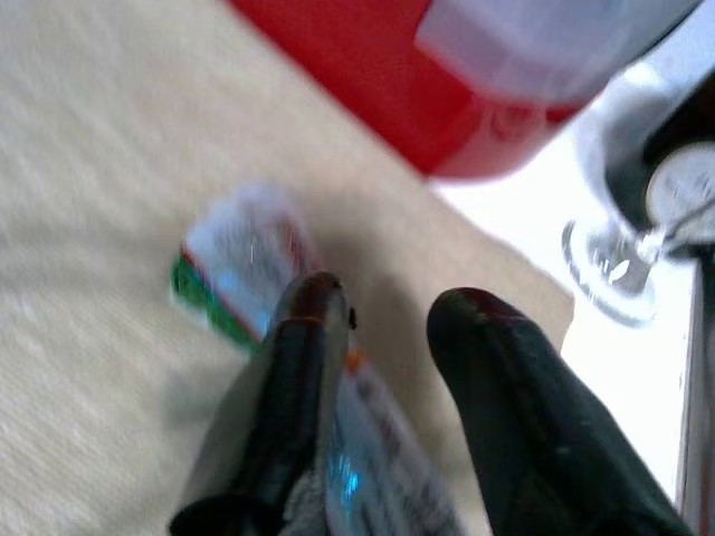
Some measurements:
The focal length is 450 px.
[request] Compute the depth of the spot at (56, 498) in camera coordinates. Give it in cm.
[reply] 9.8
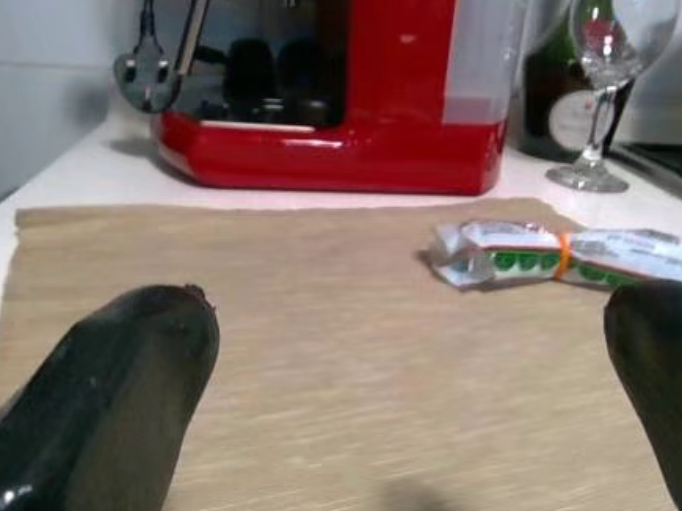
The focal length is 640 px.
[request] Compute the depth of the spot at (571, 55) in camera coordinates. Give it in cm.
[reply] 52.9
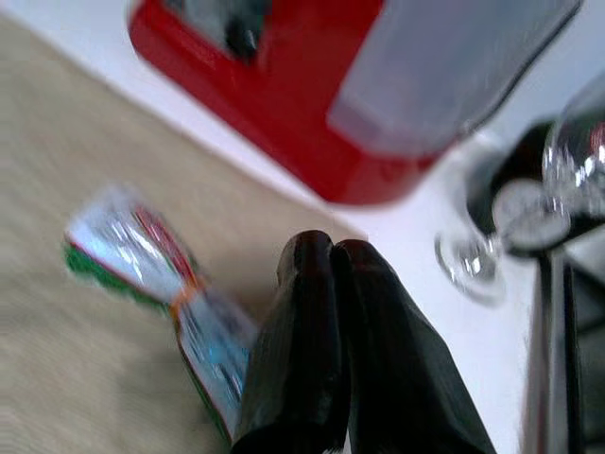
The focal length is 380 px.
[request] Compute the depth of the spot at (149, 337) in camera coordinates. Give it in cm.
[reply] 15.9
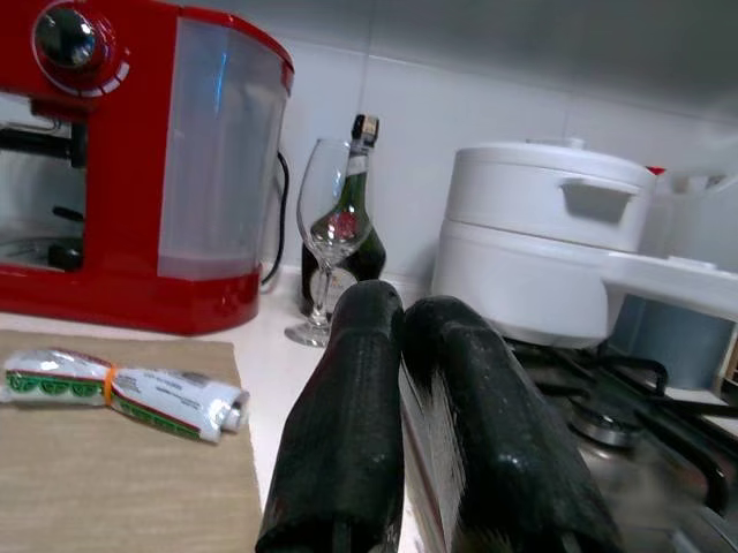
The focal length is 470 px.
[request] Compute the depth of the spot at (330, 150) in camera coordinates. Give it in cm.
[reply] 43.6
